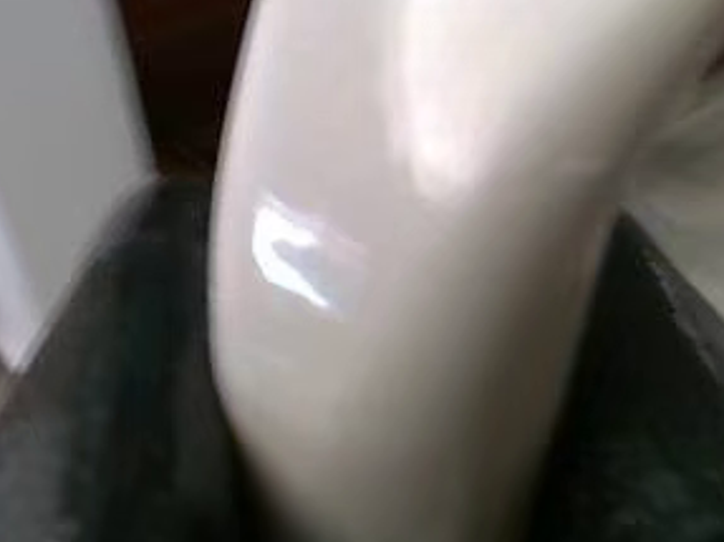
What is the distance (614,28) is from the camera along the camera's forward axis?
85 mm

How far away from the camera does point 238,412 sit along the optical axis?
0.07 meters

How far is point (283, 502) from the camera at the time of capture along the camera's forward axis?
0.218ft

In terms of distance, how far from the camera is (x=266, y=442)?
0.216ft

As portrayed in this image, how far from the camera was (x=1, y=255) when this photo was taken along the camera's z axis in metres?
0.90
